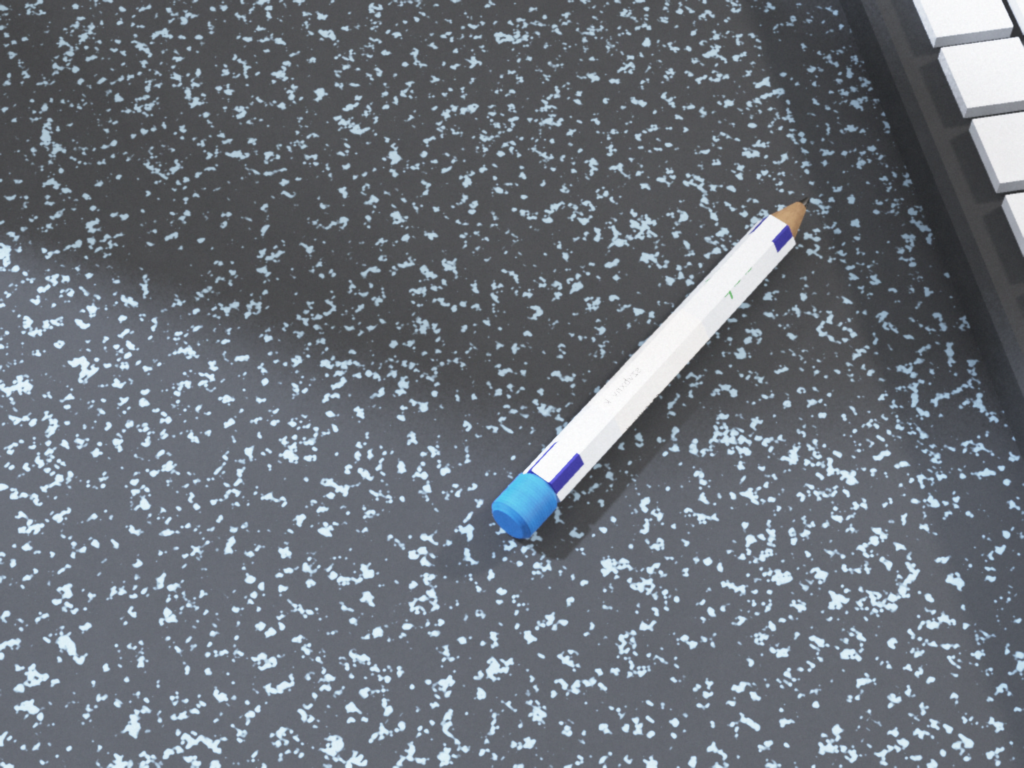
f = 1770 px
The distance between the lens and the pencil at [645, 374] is 0.318 meters.
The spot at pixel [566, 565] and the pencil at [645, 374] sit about 0.038 meters from each other.
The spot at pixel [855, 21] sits 0.370 meters from the camera.
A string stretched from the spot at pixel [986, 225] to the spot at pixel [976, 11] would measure 0.052 meters.
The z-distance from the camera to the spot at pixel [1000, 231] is 0.329 meters.
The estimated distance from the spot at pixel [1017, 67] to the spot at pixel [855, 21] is 0.038 meters.
